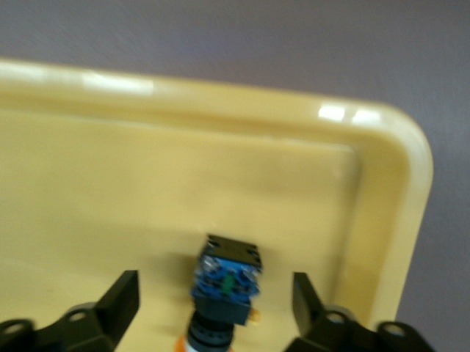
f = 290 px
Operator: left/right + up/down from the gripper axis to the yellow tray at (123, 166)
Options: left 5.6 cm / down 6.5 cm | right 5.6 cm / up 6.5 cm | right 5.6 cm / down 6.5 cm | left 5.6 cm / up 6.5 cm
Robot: left 5.6 cm / up 6.5 cm
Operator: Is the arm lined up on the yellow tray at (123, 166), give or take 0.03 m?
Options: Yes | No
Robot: No
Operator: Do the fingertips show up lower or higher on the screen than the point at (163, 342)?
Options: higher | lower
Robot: higher
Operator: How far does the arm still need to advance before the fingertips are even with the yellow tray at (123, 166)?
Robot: 1.2 cm
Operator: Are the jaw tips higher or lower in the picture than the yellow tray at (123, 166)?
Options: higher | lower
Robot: lower
